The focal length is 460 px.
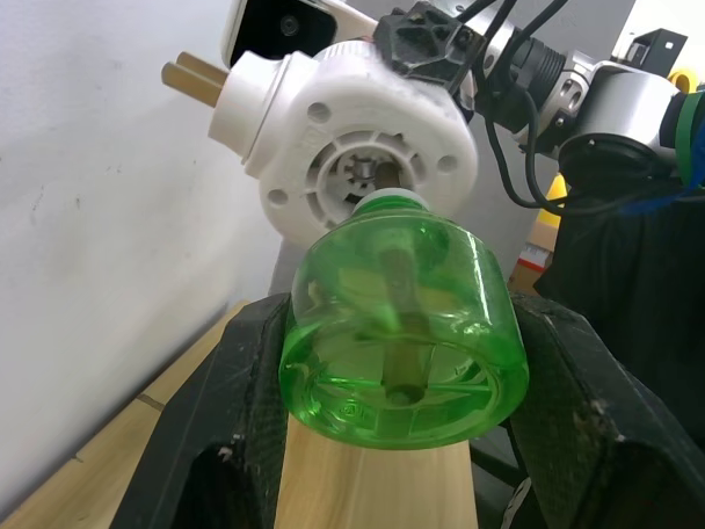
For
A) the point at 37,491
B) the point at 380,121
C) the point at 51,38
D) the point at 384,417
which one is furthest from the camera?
the point at 37,491

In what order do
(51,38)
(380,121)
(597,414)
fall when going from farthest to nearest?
(51,38)
(380,121)
(597,414)

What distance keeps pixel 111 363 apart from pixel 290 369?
325mm

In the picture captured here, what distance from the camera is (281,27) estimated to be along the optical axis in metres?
0.183

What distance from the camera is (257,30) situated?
0.182 metres

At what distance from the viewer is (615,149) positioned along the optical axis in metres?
0.237

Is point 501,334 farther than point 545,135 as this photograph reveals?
No

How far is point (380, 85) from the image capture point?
0.109 m

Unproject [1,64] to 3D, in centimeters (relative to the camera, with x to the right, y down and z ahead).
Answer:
(-14.9, -8.5, 19.3)

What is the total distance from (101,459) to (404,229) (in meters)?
0.343

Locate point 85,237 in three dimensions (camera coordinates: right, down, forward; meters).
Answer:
(-0.161, -0.016, 0.275)

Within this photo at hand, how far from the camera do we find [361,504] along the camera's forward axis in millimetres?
361

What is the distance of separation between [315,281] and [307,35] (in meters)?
0.142

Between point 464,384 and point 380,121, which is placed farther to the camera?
point 380,121

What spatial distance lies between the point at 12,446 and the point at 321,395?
289 mm

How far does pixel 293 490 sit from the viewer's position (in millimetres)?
357

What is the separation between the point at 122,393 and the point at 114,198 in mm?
174

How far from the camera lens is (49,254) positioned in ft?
0.827

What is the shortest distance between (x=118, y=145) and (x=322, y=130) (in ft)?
0.701

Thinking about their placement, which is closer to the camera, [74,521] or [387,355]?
[387,355]

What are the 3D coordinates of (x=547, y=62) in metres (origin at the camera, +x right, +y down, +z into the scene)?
(0.107, -0.111, 0.248)

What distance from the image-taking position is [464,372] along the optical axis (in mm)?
73

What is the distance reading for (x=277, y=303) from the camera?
8.6 cm
